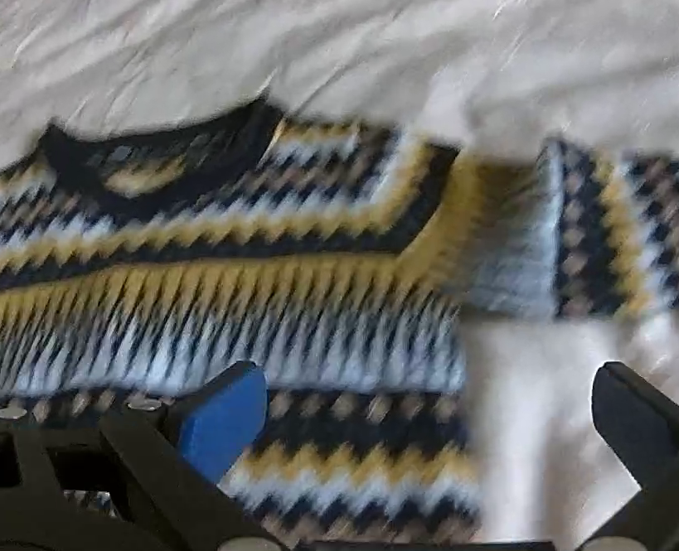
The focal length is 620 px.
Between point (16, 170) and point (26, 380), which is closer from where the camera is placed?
point (26, 380)

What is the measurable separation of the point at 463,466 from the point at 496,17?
383 millimetres

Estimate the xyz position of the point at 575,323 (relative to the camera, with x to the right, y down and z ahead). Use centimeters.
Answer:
(12.8, 2.7, 32.0)

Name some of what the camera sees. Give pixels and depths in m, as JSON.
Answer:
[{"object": "sweater", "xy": [181, 268], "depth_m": 0.369}]

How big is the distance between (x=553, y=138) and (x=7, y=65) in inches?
20.54

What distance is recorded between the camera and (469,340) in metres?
0.321

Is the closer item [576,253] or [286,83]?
[576,253]

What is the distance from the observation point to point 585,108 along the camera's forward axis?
0.409 meters

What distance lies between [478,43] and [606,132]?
0.136 meters

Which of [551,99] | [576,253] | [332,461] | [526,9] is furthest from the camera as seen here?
[526,9]

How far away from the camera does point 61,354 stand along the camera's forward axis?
0.336 meters

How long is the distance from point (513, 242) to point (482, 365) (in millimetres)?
78

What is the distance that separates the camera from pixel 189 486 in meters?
0.074

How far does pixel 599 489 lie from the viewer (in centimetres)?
26.7

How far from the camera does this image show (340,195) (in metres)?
0.390

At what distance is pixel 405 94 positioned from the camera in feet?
1.439

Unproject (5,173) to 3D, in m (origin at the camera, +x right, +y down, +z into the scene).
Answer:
(-0.271, -0.076, 0.439)

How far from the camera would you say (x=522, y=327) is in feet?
1.058
